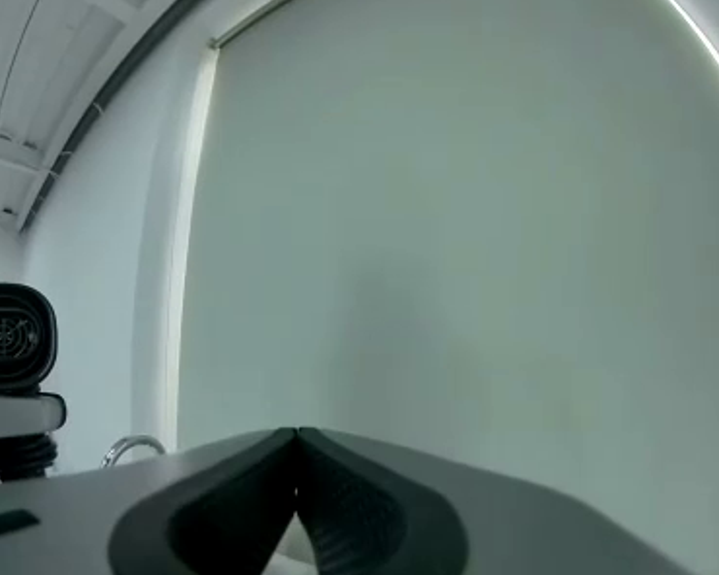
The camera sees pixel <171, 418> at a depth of seventy-three centimetres.
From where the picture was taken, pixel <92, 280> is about eighty-five centimetres away.
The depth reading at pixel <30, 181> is one hundred fifty-nine centimetres.
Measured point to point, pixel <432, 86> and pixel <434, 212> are thirty-three centimetres apart.
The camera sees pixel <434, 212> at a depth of fifty-eight centimetres.
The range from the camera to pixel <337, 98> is seventy-two centimetres.
